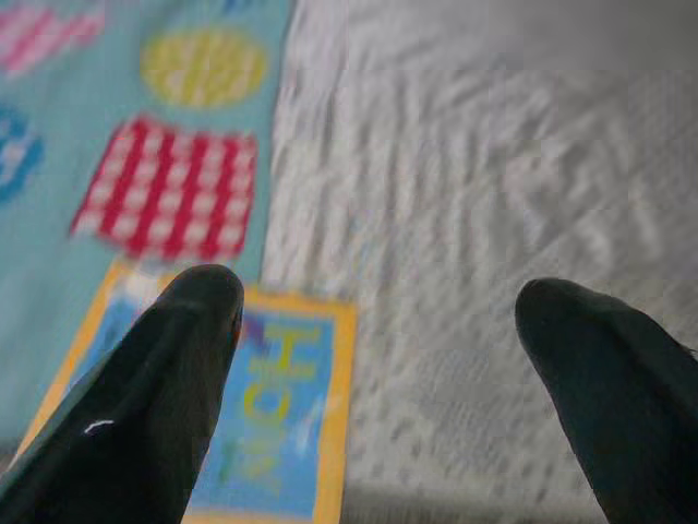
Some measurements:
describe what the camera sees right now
Two dark gripper fingers reach in from the bottom corners over a wrinkled, pale grey fabric-like surface. On the left is a teal area with colourful patterned shapes, including a red and white checked one, and below it a flat blue item with a yellow border and lettering. The view is fairly blurry.
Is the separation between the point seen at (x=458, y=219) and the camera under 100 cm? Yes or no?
Yes.
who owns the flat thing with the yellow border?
can't tell from a photo
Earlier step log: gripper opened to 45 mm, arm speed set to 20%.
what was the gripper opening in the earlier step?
45 mm
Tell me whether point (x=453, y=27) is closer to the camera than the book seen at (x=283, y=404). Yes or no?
No.
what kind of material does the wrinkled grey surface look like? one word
fabric
